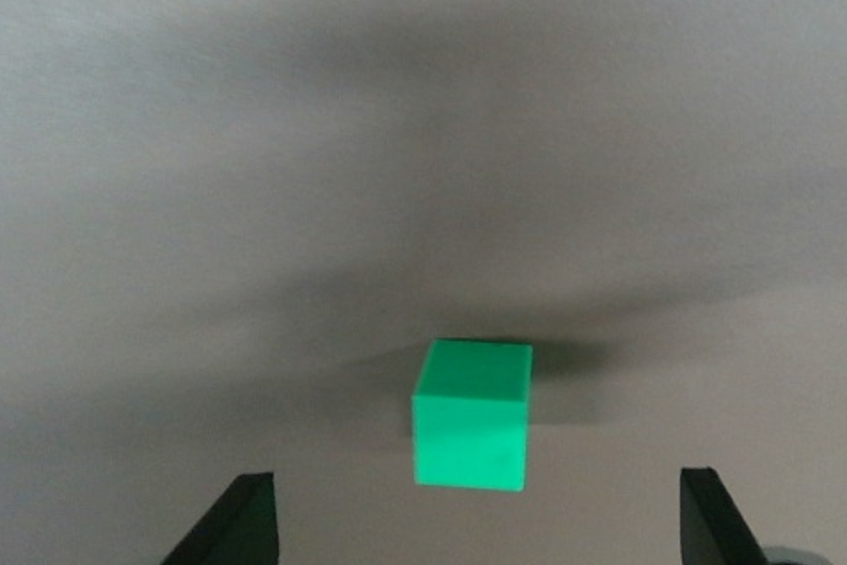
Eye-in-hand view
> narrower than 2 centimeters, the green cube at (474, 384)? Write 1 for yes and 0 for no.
0
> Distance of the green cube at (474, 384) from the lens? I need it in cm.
About 22.2 centimeters.
